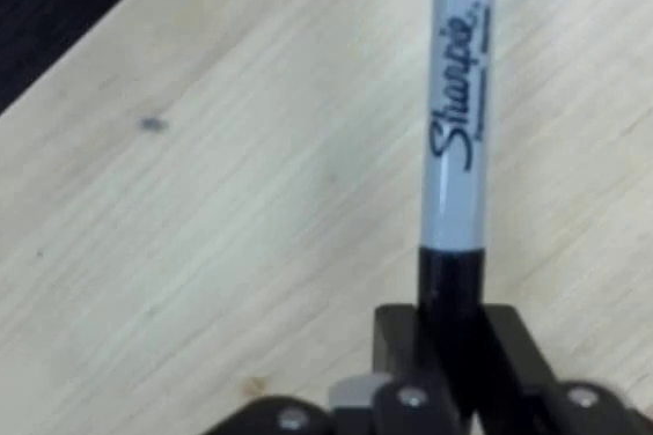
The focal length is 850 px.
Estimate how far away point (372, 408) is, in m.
0.126
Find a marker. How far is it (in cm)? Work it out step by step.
Location: (454, 207)
Edges: (430, 88), (488, 90)
Size in pixels = sqrt((488 - 430)**2 + (90 - 88)**2) = 58 px
Physical size ~ 1.1 cm
Depth = focal length * physical size / size in pixels = 850 * 1.1 / 58 = 16.1 cm
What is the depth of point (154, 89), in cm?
19.4
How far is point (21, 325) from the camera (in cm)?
20.1
